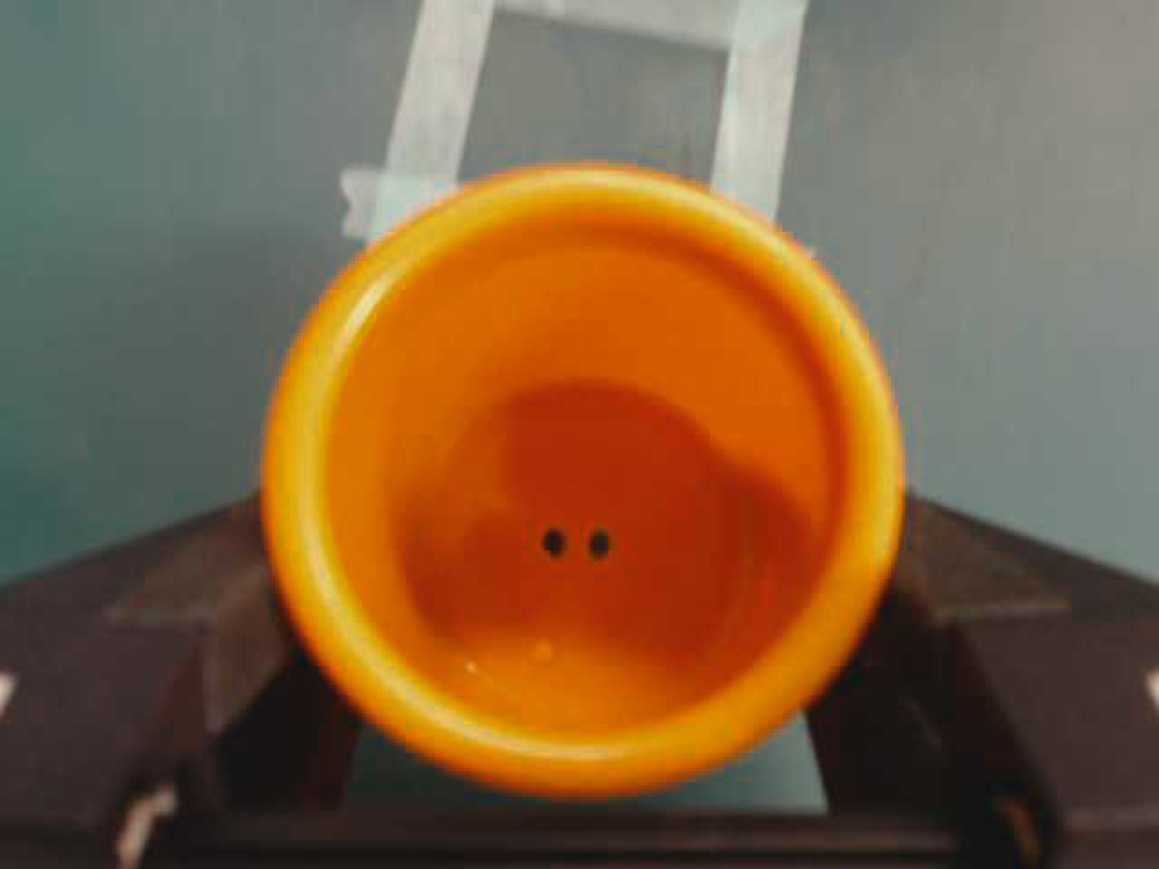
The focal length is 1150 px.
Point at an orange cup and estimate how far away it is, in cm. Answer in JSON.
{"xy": [585, 478], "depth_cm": 15.4}
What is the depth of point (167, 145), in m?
0.189
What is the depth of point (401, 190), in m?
0.190
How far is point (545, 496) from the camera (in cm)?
15.4
